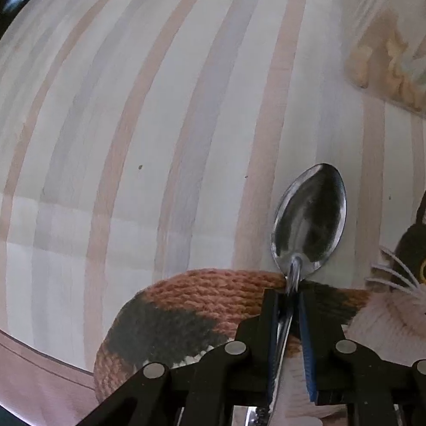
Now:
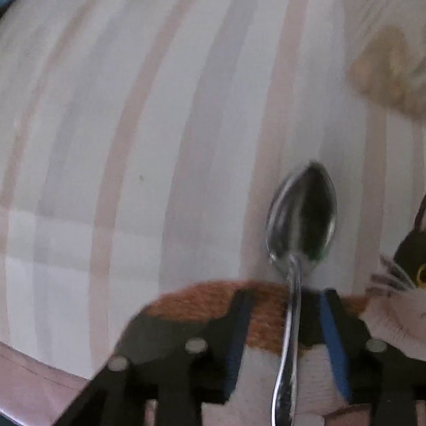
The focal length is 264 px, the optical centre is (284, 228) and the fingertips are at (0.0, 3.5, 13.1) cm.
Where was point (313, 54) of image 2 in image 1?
[309, 50]
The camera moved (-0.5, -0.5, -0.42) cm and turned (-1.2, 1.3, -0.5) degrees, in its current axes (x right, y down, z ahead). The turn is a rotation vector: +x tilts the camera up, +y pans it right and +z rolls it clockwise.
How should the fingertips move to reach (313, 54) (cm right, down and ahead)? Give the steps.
In image 1: (309, 50)
Lens distortion: too large to triangulate
Depth ≈ 13.3 cm
Right of the camera ≈ 1.7 cm
Down from the camera ≈ -10.4 cm
From the fingertips = (right, down, depth) - fingertips = (1.7, -10.4, 13.3) - (0.0, 3.5, 13.1) = (1.7, -13.9, 0.2) cm
Between the fingers? no
